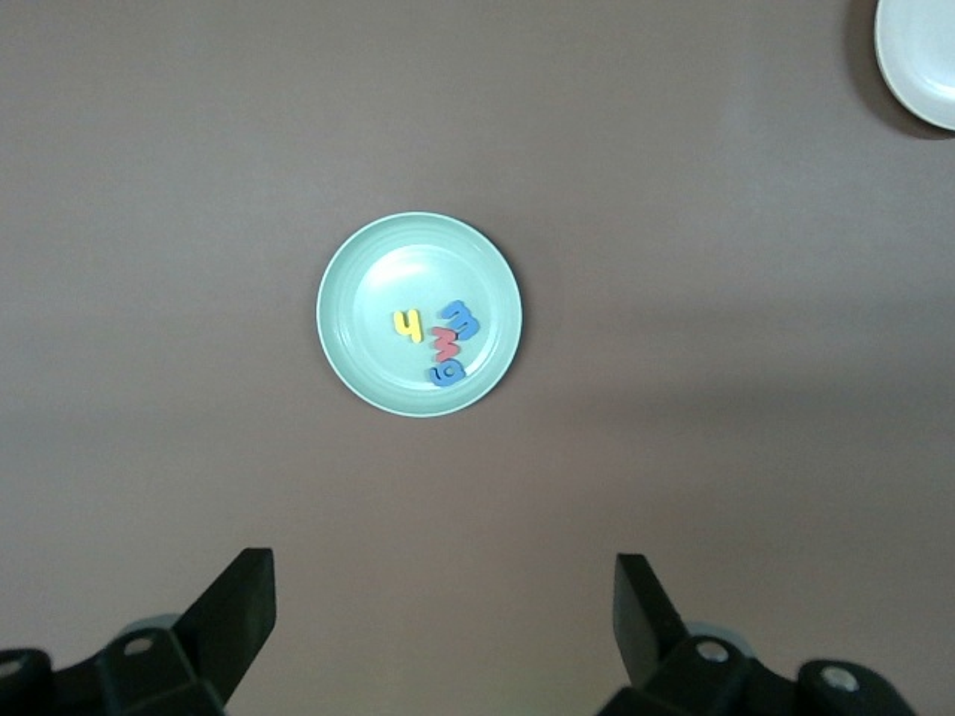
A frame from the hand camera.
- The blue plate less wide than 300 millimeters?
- Yes
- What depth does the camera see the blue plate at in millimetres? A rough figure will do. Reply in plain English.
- I'd estimate 578 millimeters.
